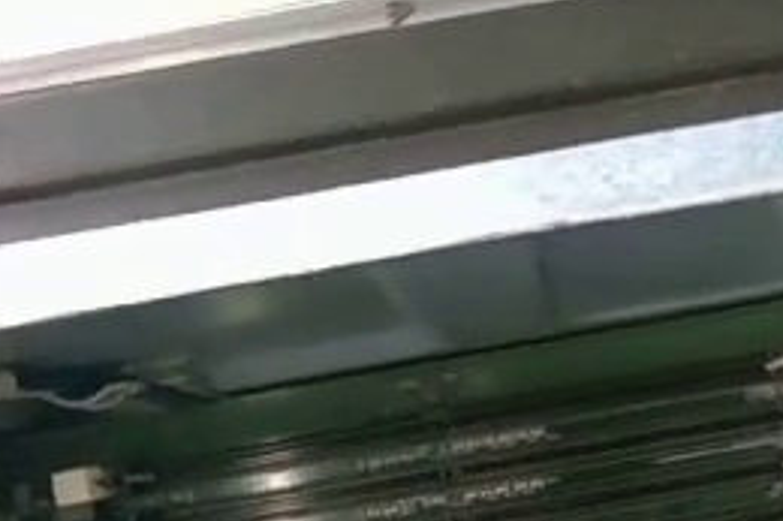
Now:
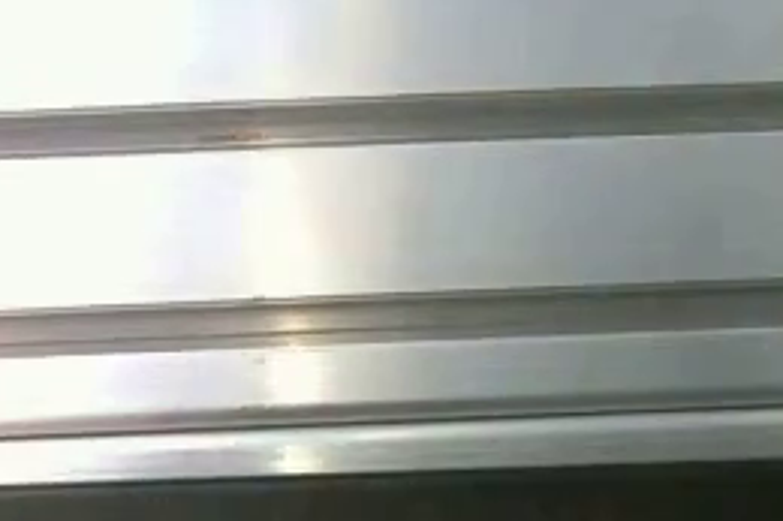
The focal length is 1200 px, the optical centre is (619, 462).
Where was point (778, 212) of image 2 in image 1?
hidden
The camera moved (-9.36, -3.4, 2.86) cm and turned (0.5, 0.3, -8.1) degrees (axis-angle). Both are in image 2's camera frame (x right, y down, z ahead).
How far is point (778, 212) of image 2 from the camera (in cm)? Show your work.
In image 1: hidden, so can't triangulate
Depth by eye ~ 24.6 cm
